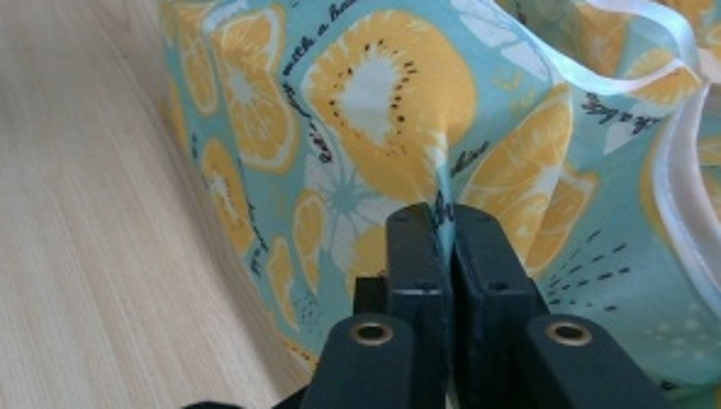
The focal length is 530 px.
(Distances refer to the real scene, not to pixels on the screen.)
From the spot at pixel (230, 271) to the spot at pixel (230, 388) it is 5.6 cm.
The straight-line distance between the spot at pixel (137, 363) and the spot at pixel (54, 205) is 10.2 cm.
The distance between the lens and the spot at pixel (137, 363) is 22.9 cm.
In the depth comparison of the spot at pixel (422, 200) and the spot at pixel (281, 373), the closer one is the spot at pixel (422, 200).
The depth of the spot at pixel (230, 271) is 25.6 cm.
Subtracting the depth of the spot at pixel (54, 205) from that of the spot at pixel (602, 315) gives -13.1 cm.
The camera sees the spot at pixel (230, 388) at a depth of 22.4 cm.
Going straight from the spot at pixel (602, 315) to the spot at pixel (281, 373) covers 13.7 cm.
